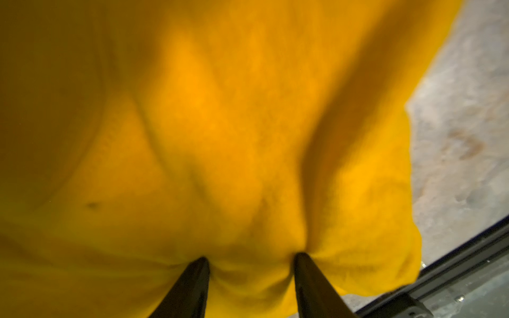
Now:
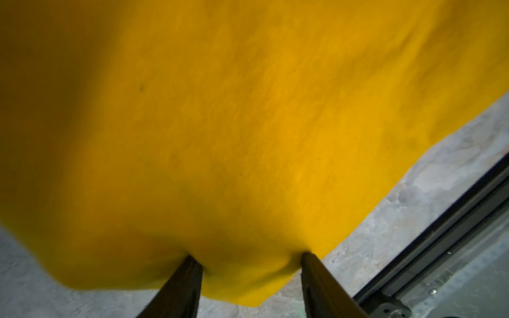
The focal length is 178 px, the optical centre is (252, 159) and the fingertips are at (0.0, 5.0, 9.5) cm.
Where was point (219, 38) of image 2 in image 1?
out of view
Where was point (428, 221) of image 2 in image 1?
[483, 226]
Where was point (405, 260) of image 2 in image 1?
[444, 266]
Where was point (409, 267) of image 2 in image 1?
[444, 273]
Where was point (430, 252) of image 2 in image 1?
[471, 259]
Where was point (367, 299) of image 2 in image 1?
[392, 300]
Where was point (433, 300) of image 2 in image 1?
[455, 306]
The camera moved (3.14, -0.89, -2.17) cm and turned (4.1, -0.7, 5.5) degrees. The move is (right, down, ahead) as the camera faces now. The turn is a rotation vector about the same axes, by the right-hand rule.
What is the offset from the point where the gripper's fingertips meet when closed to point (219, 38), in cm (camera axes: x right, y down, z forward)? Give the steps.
In image 1: out of view, so can't triangulate
Depth by eye ≈ 5.8 cm
Right of the camera ≈ -1.1 cm
Down from the camera ≈ -3.7 cm
Offset = (right, down, depth) - fingertips = (-1.1, -3.7, 5.8) - (0.0, 5.0, 9.5) = (-1.1, -8.7, -3.7) cm
Is that point where the fingertips would close? no
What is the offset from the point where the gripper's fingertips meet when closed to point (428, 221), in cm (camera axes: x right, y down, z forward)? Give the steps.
In image 1: (483, 226)
Lens distortion: small
Without the rotation = (483, 226) rotated by (-4.1, 0.7, -5.5) degrees = (501, 218)
Disparity in x = 501 - 428 = 73 px
Pixels from centre = 501 - 252 = 249 px
Depth = (focal length × move right - pixels from centre × move ahead) / disparity = (178 × 3.14 - 249 × (-2.17)) / 73 = (558.92 - (-540.33)) / 73 = 1099.25 / 73 = 15.1 cm
Right of the camera ≈ 15.0 cm
Down from the camera ≈ 4.9 cm
Offset = (right, down, depth) - fingertips = (15.0, 4.9, 15.1) - (0.0, 5.0, 9.5) = (15.0, -0.1, 5.6) cm
Is that point where the fingertips would close? no
